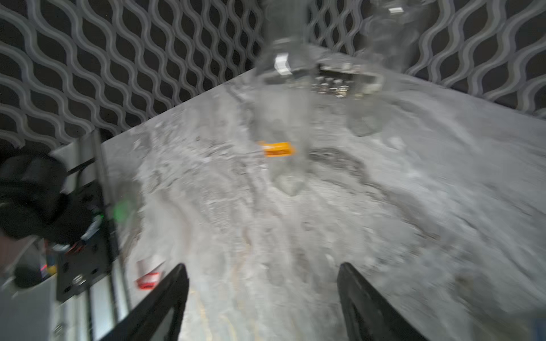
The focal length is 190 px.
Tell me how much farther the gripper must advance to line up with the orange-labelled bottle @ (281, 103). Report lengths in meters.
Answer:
0.142 meters
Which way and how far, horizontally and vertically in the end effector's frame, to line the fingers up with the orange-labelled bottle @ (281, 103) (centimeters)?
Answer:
1.5 centimeters to the right and 5.5 centimeters up
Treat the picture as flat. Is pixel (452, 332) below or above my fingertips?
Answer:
below
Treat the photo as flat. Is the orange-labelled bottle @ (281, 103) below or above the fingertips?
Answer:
above
